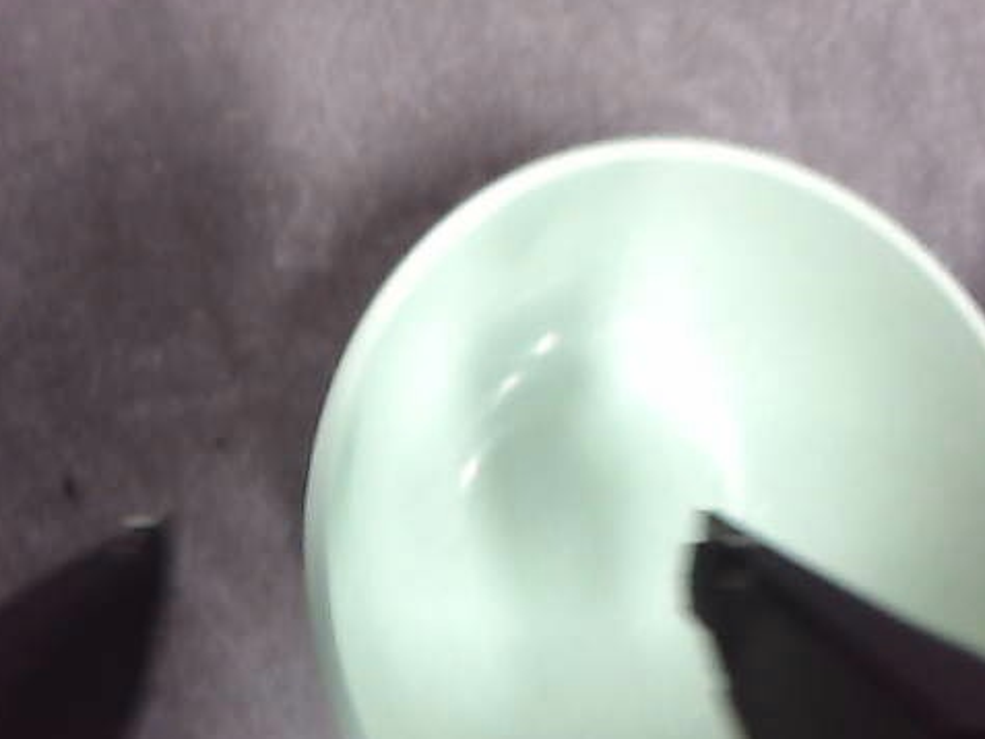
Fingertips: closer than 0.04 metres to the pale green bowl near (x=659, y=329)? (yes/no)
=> no
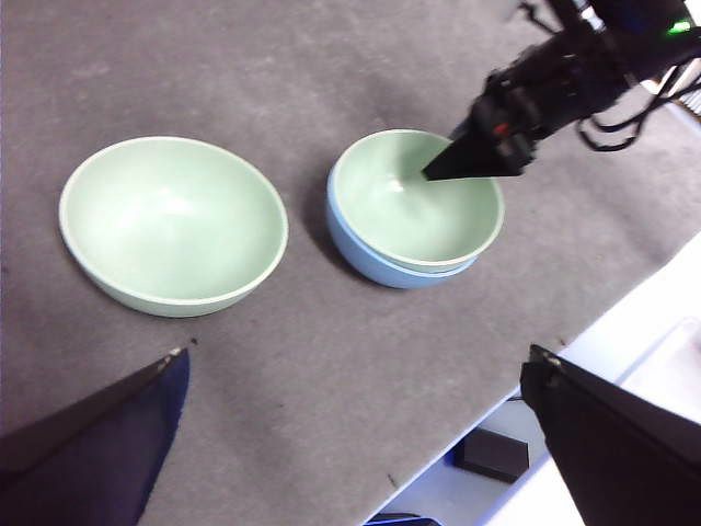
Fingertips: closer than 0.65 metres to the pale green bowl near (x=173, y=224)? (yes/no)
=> yes
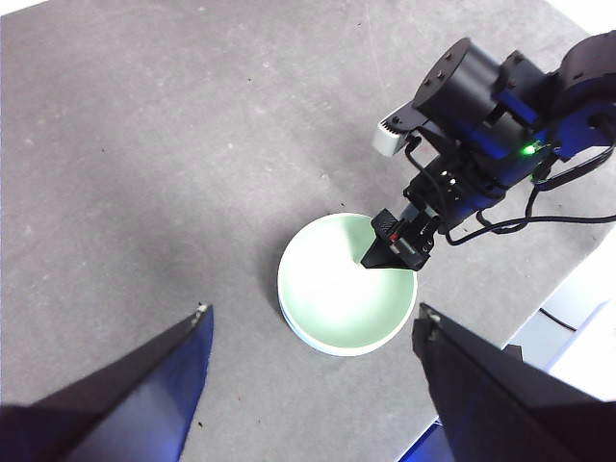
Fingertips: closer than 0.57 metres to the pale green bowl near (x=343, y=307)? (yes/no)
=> yes
